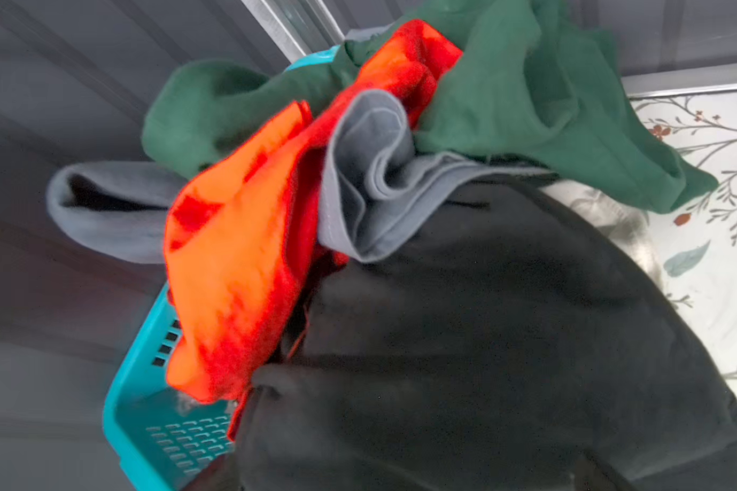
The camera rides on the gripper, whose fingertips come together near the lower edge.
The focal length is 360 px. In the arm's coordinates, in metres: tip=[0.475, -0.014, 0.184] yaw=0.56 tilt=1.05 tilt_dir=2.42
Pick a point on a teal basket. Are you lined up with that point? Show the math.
Teal basket: at (167, 437)
Going straight down, the gripper lands at: (452, 478)
Offset right in the image ≈ -0.246 m
Offset up in the image ≈ 0.031 m
Image right, in the arm's axes = (cos(yaw), sin(yaw)) = (cos(0.56), sin(0.56)) = (0.847, 0.531)
Image up, in the arm's axes = (-sin(yaw), cos(yaw)) = (-0.531, 0.847)
Move = offset right × image right + offset up × image up = -0.246 × (0.847, 0.531) + 0.031 × (-0.531, 0.847) = (-0.225, -0.104) m
New position = tip + move = (0.475, -0.014) + (-0.225, -0.104) = (0.250, -0.118) m
Length of the move = √((-0.225)² + (-0.104)²) = 0.248 m
Lined up (within 0.02 m)? 0.248 ≥ 0.02, so no
